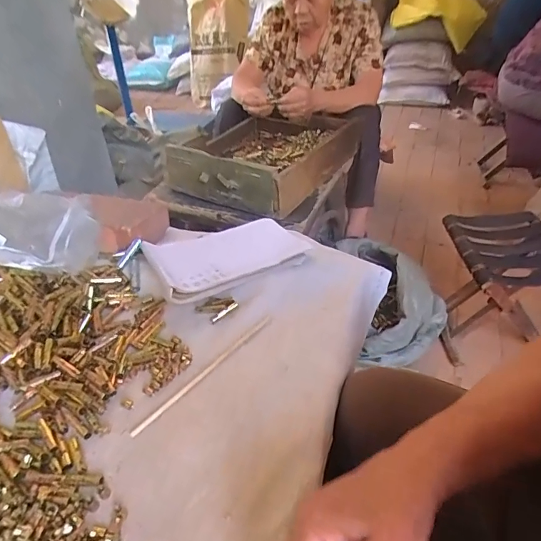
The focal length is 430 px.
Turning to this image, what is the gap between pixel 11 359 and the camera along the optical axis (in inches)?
19.30

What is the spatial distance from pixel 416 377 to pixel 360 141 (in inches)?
39.35

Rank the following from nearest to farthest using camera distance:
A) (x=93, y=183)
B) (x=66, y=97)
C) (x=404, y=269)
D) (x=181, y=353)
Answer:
1. (x=181, y=353)
2. (x=66, y=97)
3. (x=93, y=183)
4. (x=404, y=269)

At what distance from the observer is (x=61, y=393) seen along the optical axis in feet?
1.49

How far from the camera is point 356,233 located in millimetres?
1533

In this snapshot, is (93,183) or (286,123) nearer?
(93,183)

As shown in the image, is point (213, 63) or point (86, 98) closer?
point (86, 98)

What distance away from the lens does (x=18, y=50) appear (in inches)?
27.18

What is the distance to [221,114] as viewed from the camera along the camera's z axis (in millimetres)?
1475

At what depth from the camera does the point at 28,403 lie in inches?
17.92

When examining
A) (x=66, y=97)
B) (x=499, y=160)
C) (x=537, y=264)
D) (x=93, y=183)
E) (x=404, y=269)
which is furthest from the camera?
(x=499, y=160)

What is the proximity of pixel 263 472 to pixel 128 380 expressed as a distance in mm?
188

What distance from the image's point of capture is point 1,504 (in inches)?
13.80

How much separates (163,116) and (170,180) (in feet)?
6.06

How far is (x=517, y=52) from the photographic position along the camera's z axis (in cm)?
173.8

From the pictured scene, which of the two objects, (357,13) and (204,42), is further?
(204,42)

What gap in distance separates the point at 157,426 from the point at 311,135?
3.369ft

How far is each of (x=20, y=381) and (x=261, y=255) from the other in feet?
1.06

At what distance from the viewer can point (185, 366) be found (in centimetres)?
47.5

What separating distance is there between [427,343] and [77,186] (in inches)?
37.28

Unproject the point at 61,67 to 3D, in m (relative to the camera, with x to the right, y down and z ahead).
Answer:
(-0.369, -0.358, 0.764)

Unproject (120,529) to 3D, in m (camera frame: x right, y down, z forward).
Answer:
(-0.121, 0.209, 0.349)

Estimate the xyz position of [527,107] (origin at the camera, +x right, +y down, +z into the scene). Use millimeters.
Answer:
(970, -617, 1636)
